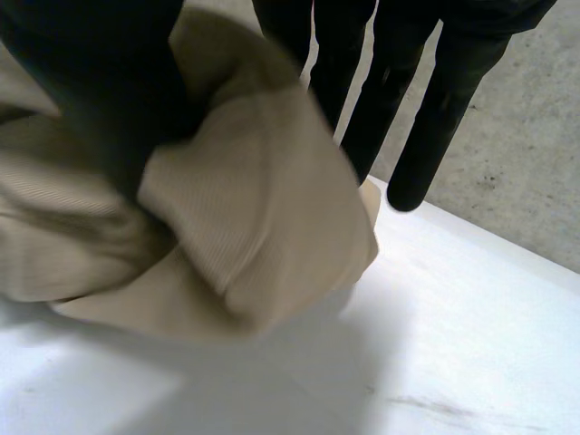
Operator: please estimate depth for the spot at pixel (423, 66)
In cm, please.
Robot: 55.9 cm
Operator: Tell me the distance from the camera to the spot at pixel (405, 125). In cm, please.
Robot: 60.3 cm
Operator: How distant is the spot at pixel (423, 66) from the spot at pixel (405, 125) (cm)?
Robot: 9.5 cm
